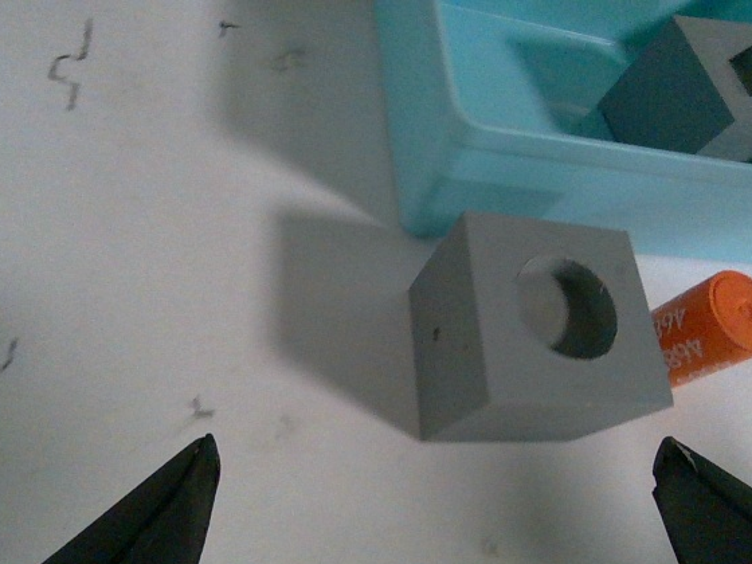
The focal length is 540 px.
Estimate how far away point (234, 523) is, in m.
0.236
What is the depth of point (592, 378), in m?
0.225
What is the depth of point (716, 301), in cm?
26.5
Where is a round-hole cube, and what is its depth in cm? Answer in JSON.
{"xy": [533, 328], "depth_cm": 23.0}
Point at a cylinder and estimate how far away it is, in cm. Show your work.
Position in the image: (715, 326)
Edges: (700, 283), (731, 364)
Apparent size = √((731 − 700)² + (364 − 283)²) = 87 px
Real size ≈ 4.3 cm
Depth = focal length × real size ÷ apparent size = 540 × 4.3 ÷ 87 = 26.7 cm
